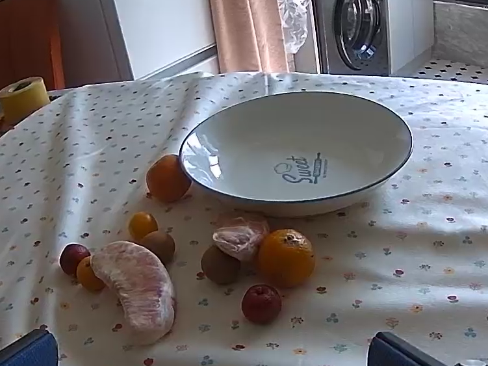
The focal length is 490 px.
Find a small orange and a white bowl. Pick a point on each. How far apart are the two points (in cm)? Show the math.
Small orange: at (284, 255), depth: about 31.2 cm
White bowl: at (310, 153), depth: about 45.8 cm
Gap in the image plane: about 9.9 cm
Depth gap = 45.8 - 31.2 = 14.6 cm
Total distance = sqrt(gap in the image plane^2 + depth gap^2) = sqrt(9.9^2 + 14.6^2) = 17.6 cm
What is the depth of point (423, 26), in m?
2.421
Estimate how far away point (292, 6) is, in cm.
153.0
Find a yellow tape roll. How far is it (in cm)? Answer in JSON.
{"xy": [28, 94], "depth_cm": 70.0}
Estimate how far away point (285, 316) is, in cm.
30.6
